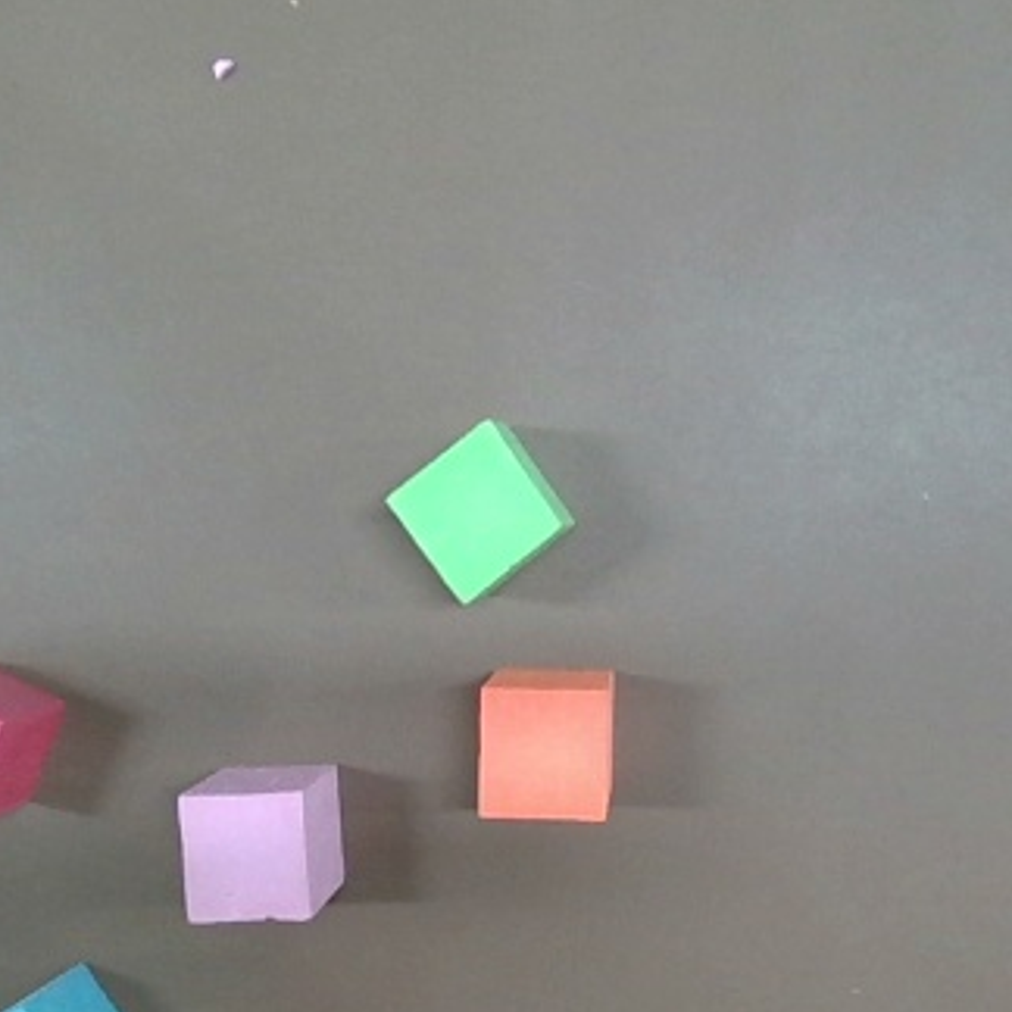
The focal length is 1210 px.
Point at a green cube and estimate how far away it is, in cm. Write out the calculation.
Position in the image: (482, 510)
Edge pixels: (425, 552), (536, 470)
Span in the image = √((536 − 425)² + (552 − 470)²) = 138 px
True span ≈ 6.2 cm
Depth = focal length × true span ÷ span in the image = 1210 × 6.2 ÷ 138 = 54.4 cm
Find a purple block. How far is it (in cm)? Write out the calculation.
Position in the image: (260, 829)
Edge pixels: (184, 848), (343, 841)
Span in the image = √((343 − 184)² + (848 − 841)²) = 159 px
True span ≈ 7.4 cm
Depth = focal length × true span ÷ span in the image = 1210 × 7.4 ÷ 159 = 56.3 cm
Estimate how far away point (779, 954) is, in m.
0.631
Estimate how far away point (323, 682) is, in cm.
61.6
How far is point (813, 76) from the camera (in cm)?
56.7
